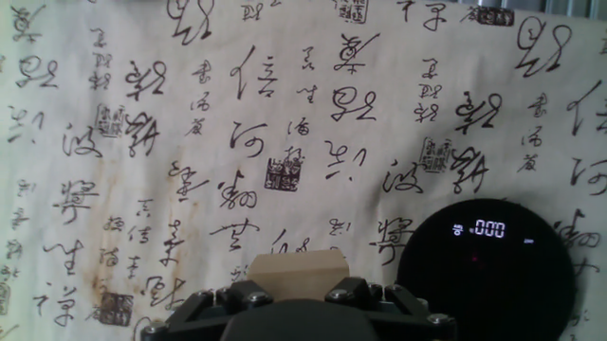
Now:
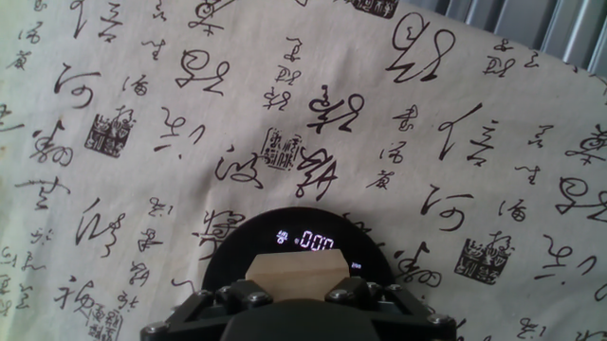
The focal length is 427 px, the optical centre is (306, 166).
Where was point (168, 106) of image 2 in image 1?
[330, 139]
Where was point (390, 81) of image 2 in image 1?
[520, 77]
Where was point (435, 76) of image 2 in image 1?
[559, 65]
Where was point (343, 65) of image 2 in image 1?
[478, 73]
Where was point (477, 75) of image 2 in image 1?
[595, 56]
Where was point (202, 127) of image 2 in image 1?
[363, 150]
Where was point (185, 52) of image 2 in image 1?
[335, 91]
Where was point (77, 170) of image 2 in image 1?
[263, 208]
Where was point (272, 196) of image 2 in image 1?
[432, 197]
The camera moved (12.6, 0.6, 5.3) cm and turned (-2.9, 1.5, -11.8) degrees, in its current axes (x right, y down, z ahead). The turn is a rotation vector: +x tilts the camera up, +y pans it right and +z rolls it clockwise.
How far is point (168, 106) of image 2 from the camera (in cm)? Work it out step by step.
Same point in image 1: (330, 139)
Lens distortion: small
With the camera's turn undone = (330, 139) rotated by (2.9, -1.5, 11.8) degrees = (326, 122)
Disparity in x = 326 - 168 = 158 px
Pixels from centre = 326 - 306 = 20 px
Depth = (focal length * move right - pixels from centre * move ahead) / disparity = (427 * 12.6 - 20 * 5.3) / 158 = (5380.2 - 106) / 158 = 5274.2 / 158 = 33.4 cm
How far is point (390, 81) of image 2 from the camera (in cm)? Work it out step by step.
Same point in image 1: (520, 77)
Lens distortion: small
With the camera's turn undone = (520, 77) rotated by (2.9, -1.5, 11.8) degrees = (524, 100)
Disparity in x = 524 - 390 = 134 px
Pixels from centre = 524 - 306 = 218 px
Depth = (focal length * move right - pixels from centre * move ahead) / disparity = (427 * 12.6 - 218 * 5.3) / 134 = (5380.2 - 1155.4) / 134 = 4224.8 / 134 = 31.5 cm
